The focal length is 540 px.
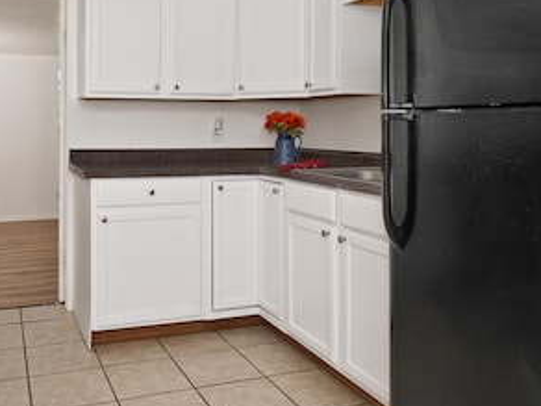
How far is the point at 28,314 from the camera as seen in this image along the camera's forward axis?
3.20 metres

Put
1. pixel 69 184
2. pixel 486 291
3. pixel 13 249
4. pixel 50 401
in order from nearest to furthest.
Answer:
pixel 486 291 → pixel 50 401 → pixel 69 184 → pixel 13 249

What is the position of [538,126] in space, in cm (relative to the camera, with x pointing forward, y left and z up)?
(136, -60, 18)

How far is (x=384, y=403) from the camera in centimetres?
225

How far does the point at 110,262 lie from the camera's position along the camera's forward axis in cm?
271

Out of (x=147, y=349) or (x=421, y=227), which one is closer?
(x=421, y=227)

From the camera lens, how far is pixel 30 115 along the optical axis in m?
5.97

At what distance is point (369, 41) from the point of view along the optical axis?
2.96 m

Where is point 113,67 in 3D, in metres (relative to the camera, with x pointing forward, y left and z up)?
(2.90, 0.89, 0.76)

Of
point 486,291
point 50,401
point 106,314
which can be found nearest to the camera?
point 486,291

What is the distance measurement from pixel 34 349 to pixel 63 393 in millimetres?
531

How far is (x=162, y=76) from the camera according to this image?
3.05 meters

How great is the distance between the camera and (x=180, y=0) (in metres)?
3.04

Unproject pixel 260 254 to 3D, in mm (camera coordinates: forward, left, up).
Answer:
(3052, 76, -272)

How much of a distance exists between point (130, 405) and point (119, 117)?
1.73 meters

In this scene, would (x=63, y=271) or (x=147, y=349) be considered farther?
(x=63, y=271)

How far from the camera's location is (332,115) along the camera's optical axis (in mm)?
3456

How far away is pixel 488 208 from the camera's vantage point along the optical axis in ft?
4.95

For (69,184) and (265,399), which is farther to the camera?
(69,184)

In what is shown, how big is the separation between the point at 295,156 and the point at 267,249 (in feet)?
2.07

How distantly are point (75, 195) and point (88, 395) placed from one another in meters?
1.22

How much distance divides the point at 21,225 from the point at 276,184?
399 centimetres

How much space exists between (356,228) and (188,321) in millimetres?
1167
